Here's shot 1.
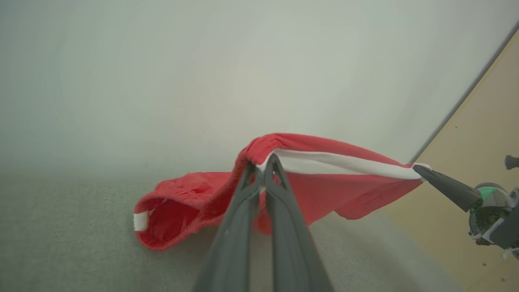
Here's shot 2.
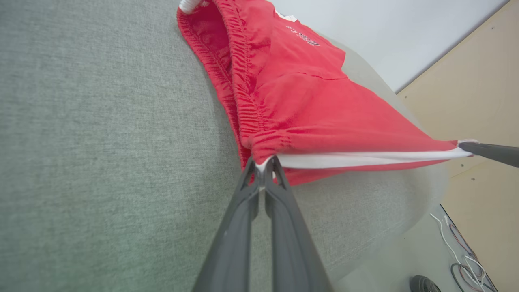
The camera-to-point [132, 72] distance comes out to 14 centimetres.
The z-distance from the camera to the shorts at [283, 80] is 18 centimetres.
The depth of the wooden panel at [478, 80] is 96 centimetres.
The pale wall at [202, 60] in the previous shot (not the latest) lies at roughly 38 centimetres from the camera.
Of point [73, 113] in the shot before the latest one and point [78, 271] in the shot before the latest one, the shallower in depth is point [78, 271] in the shot before the latest one.
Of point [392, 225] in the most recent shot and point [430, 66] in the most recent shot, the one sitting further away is point [430, 66] in the most recent shot.
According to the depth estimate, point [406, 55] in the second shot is 94 centimetres from the camera.
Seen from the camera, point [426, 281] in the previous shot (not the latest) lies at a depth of 40 centimetres.
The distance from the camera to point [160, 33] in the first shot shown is 33 centimetres.
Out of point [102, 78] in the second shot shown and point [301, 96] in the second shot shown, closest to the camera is point [102, 78] in the second shot shown.
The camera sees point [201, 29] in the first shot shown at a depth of 35 centimetres.
